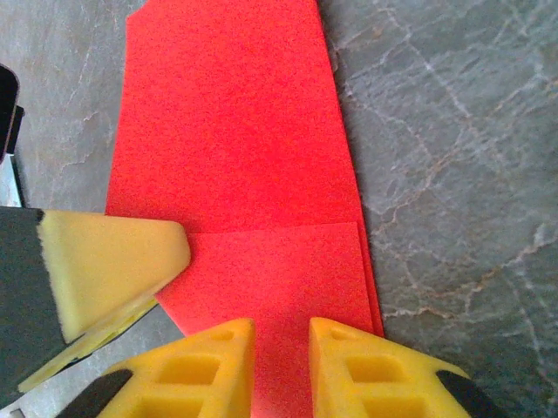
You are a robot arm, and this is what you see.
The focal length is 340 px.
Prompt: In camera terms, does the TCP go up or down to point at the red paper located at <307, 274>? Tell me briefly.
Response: Needs to go up.

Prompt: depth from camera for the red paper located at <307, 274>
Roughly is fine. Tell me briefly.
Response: 9 cm from the camera.

